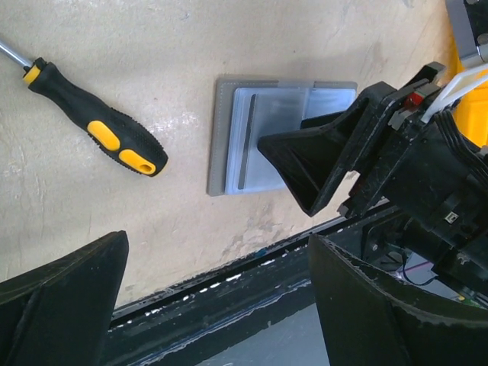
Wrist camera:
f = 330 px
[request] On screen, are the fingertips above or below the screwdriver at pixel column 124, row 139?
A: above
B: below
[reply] B
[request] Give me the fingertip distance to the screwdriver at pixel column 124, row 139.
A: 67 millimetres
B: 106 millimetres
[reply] B
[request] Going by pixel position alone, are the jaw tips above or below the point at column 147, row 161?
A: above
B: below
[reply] B
